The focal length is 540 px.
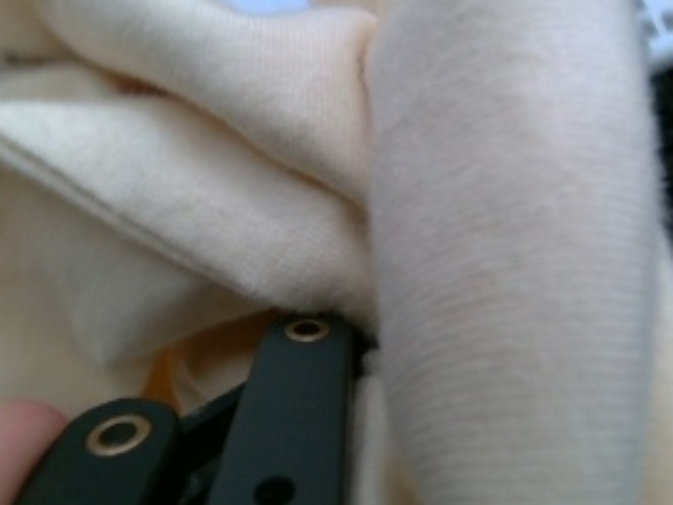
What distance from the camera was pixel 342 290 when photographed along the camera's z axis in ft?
0.29

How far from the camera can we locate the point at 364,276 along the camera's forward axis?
0.291 ft

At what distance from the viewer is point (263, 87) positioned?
87 mm

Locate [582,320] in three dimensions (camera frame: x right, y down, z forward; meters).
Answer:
(0.026, 0.007, 0.055)

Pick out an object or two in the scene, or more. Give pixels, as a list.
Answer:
- cream cloth (226, 191)

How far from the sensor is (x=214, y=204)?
9.3cm

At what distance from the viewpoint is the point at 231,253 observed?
9.2 centimetres

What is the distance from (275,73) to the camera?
87 mm

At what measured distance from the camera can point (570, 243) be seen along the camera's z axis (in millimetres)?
55

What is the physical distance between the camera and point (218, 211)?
0.303 feet
